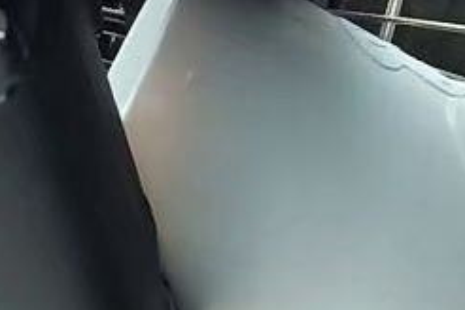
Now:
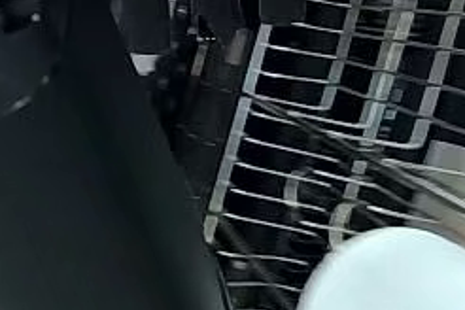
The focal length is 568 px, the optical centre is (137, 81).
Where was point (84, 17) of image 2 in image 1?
on the gripper
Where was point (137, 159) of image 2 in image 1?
on the gripper
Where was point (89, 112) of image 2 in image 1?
on the gripper
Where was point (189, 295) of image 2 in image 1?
on the gripper
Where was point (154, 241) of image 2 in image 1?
on the gripper
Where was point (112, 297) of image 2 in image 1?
on the gripper
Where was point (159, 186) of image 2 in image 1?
on the gripper
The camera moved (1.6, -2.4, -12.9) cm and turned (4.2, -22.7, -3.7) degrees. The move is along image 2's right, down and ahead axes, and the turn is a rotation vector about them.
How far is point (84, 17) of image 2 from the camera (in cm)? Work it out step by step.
Same point in image 1: it moves with the camera, so can't triangulate
Depth by eye ≈ 6.8 cm
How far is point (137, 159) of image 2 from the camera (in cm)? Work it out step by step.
Same point in image 1: it moves with the camera, so can't triangulate
Depth by eye ≈ 7.4 cm
